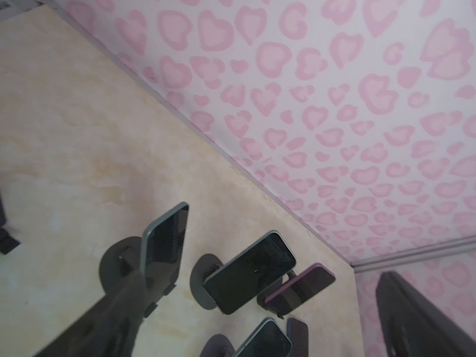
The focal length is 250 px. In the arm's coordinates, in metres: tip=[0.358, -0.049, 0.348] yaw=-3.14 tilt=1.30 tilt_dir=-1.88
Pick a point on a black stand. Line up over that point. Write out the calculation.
Black stand: pixel (208, 264)
Going straight down, the gripper lands at: (23, 340)
Error right in the image ~ 0.229 m
Error up in the image ~ 0.117 m
Image right, in the arm's axes = (cos(yaw), sin(yaw)) = (cos(-3.14), sin(-3.14)) = (-1.000, -0.002)
Image up, in the arm's axes = (-sin(yaw), cos(yaw)) = (0.002, -1.000)
Move = error right * image right + error up * image up = 0.229 * (-1.000, -0.002) + 0.117 * (0.002, -1.000) = (-0.229, -0.117) m
New position = tip + move = (0.358, -0.049) + (-0.229, -0.117) = (0.129, -0.166) m
Length of the move = sqrt((-0.229)**2 + (-0.117)**2) = 0.257 m
Lined up before the move (within 0.02 m)? 0.257 >= 0.02, so no
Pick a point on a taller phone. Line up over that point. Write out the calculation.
Taller phone: pixel (259, 266)
Going straight down, the gripper lands at: (23, 340)
Error right in the image ~ 0.241 m
Error up in the image ~ 0.094 m
Image right, in the arm's axes = (cos(yaw), sin(yaw)) = (cos(-3.14), sin(-3.14)) = (-1.000, -0.002)
Image up, in the arm's axes = (-sin(yaw), cos(yaw)) = (0.002, -1.000)
Move = error right * image right + error up * image up = 0.241 * (-1.000, -0.002) + 0.094 * (0.002, -1.000) = (-0.241, -0.094) m
New position = tip + move = (0.358, -0.049) + (-0.241, -0.094) = (0.117, -0.143) m
Length of the move = sqrt((-0.241)**2 + (-0.094)**2) = 0.259 m
Lined up before the move (within 0.02 m)? 0.259 >= 0.02, so no
